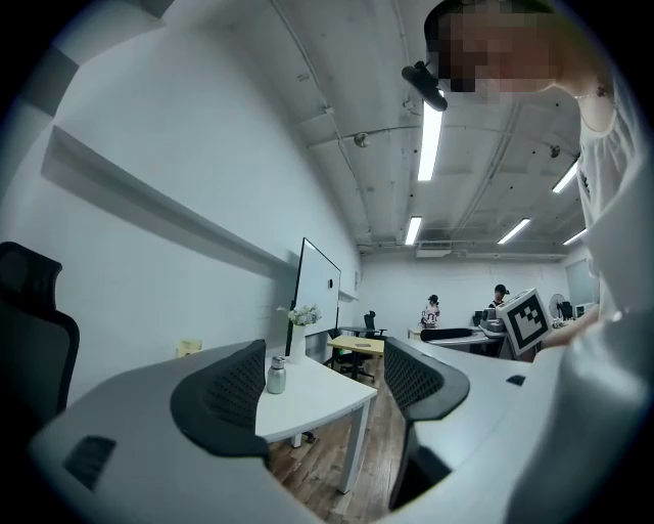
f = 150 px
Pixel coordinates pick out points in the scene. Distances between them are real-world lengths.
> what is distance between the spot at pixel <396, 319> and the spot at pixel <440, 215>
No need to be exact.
10 ft
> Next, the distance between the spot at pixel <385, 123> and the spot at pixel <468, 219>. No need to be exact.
11 ft
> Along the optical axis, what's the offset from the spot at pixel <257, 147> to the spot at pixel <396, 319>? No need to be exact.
11 ft
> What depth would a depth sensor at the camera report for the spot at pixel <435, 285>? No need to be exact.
14 ft
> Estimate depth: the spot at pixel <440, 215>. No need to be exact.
11 ft
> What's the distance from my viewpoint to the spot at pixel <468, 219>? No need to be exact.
10 ft
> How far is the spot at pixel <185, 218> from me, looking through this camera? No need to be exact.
2 ft
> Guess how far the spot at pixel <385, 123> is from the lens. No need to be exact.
5 ft
